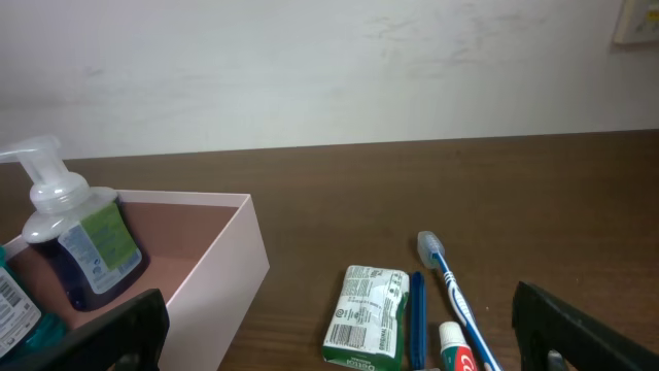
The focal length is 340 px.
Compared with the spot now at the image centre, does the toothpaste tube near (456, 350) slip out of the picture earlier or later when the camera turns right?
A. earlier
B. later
B.
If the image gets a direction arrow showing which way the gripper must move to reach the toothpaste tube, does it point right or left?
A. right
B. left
A.
